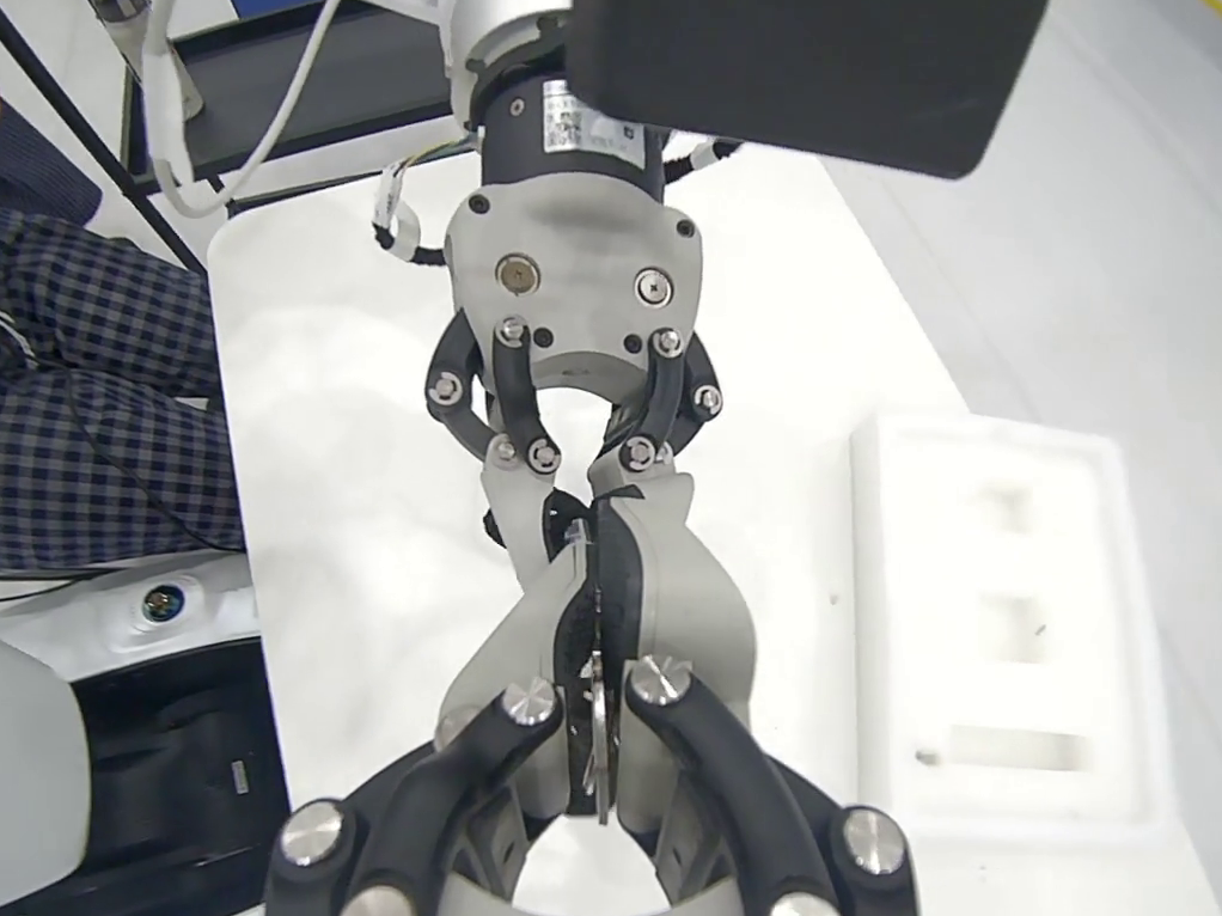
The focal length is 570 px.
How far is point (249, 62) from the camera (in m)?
0.89
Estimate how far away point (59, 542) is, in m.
0.56
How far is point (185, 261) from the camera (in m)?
0.92
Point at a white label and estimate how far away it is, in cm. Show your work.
Location: (569, 127)
Edges: (543, 115), (644, 131)
Size in the image = √((644 - 543)² + (131 - 115)²) = 102 px
True size ≈ 2.8 cm
Distance = focal length × true size / size in the image = 570 × 2.8 / 102 = 15.6 cm
